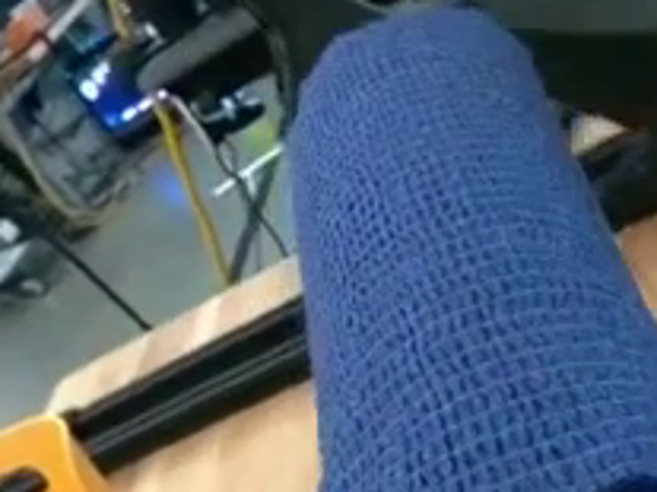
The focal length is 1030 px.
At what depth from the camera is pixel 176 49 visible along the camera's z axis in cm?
100.1

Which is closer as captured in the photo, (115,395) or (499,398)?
(499,398)

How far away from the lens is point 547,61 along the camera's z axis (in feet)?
0.671

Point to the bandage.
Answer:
(487, 309)

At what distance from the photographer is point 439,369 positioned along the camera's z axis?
10.3 cm

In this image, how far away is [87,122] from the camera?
429.5 cm

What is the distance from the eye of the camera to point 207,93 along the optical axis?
102.3 cm

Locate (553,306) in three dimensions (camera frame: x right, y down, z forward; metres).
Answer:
(0.024, 0.007, 0.110)

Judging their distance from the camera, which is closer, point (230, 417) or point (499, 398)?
point (499, 398)

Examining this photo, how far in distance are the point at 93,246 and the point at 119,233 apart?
0.155m

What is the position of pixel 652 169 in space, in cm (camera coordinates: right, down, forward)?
(17.7, -4.1, 56.6)

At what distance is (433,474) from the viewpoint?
0.092 meters

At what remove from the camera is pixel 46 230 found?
4155 millimetres

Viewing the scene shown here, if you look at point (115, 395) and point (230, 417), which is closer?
point (230, 417)

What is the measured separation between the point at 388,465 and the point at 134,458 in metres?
0.635

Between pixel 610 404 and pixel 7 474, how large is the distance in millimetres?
502

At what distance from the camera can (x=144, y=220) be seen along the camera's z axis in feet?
13.189

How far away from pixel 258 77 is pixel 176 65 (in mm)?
79
